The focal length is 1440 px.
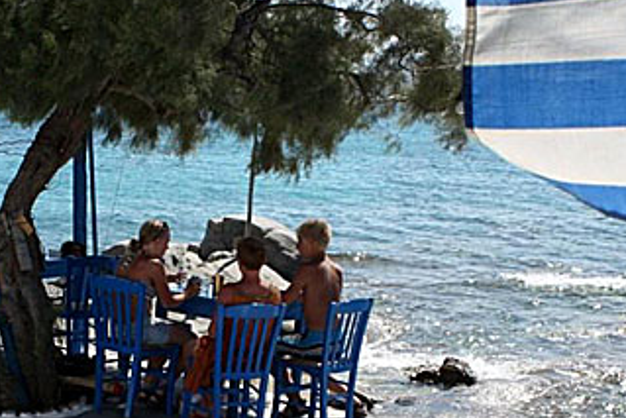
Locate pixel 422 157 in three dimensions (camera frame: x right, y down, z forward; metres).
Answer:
(5.50, -2.55, 72.60)

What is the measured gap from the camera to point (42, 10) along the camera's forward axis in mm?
8095

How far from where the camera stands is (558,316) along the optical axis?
22.1 m

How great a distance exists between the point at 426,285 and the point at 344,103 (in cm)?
1780

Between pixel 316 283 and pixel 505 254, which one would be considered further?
pixel 505 254

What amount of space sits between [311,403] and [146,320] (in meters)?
1.27

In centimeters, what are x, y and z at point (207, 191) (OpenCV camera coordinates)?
(-408, -68, 5519)

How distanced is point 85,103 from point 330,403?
2677 mm

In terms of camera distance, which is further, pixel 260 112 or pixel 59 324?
pixel 59 324

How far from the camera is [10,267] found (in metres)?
9.35

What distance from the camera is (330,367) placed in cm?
924

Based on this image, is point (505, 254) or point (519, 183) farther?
point (519, 183)

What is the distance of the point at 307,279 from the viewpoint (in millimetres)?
9338

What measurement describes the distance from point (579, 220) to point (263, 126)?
32586 mm

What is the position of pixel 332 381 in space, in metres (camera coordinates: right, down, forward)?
(0.13, 1.18, 9.81)

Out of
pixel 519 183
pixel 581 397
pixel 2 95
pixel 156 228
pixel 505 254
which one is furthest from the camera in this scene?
pixel 519 183

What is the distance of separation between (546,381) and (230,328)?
26.7 feet

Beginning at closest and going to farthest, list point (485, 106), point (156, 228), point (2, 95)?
point (485, 106) → point (2, 95) → point (156, 228)

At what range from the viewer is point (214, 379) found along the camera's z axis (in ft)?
28.6

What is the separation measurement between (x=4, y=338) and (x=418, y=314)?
43.7 feet

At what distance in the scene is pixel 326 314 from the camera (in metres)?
9.27

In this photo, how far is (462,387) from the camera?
50.4 ft

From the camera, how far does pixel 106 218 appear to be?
45565mm
